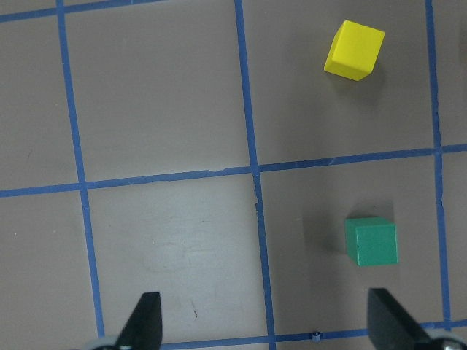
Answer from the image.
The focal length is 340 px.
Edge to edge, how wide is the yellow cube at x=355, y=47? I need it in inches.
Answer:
2.1
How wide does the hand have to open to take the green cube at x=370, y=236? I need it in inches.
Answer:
2.4
